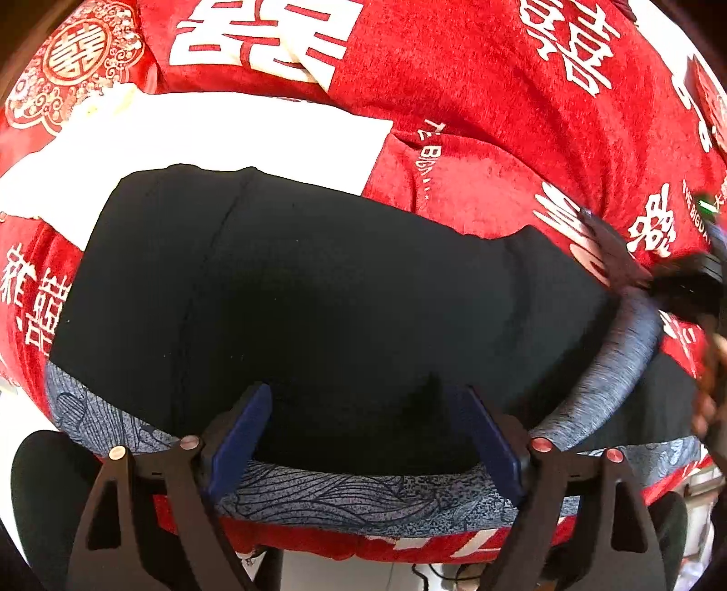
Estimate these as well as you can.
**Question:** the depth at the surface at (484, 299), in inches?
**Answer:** 5.9

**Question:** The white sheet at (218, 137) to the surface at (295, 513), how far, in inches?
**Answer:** 12.4

